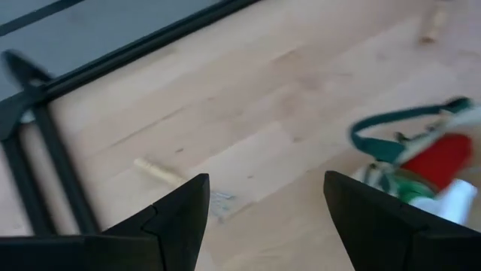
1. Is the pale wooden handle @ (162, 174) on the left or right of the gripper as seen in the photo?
left
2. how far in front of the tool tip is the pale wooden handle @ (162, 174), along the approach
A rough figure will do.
0.23 meters
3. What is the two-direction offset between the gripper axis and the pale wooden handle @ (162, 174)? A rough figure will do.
left 0.13 meters and down 0.12 meters
